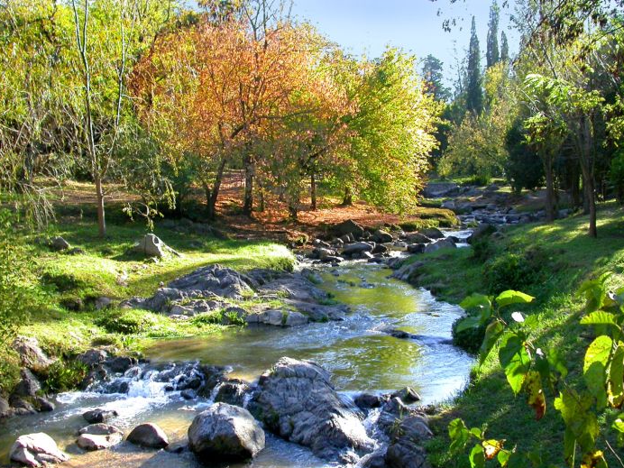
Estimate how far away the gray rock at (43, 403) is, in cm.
1127.7
